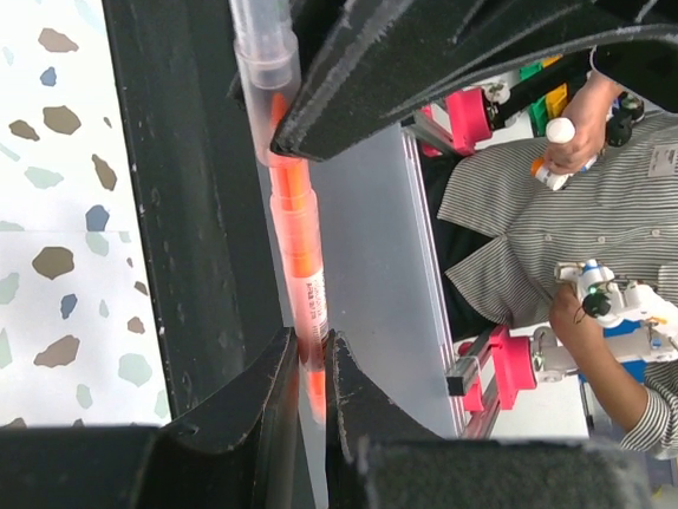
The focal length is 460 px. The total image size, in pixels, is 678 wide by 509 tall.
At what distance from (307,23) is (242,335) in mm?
252

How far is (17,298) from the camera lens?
7.47 inches

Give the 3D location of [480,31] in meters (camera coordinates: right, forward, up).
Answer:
(0.026, 0.084, 0.041)

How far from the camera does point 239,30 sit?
0.230 ft

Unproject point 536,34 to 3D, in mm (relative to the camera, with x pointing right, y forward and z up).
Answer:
(41, 96, 46)

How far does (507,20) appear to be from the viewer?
86 mm

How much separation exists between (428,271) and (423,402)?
0.21m

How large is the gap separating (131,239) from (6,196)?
0.205 ft

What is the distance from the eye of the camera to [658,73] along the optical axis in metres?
0.16

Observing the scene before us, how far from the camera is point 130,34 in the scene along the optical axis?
26.9 cm

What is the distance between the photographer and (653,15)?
108 mm

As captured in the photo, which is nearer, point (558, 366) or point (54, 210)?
point (54, 210)

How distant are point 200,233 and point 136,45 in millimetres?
116

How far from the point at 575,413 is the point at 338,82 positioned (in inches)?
94.48

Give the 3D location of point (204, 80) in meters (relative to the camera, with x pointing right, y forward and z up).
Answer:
(-0.092, 0.317, 0.119)

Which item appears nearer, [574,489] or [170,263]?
[574,489]

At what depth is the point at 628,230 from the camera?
0.95 meters

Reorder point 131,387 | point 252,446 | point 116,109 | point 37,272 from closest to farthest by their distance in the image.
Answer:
point 252,446 < point 37,272 < point 131,387 < point 116,109

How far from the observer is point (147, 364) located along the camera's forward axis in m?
0.24

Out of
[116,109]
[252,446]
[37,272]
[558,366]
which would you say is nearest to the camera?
[252,446]

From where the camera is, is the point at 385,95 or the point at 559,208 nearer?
the point at 385,95

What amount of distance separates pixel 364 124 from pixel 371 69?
0.041 feet

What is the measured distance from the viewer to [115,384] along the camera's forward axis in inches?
8.74
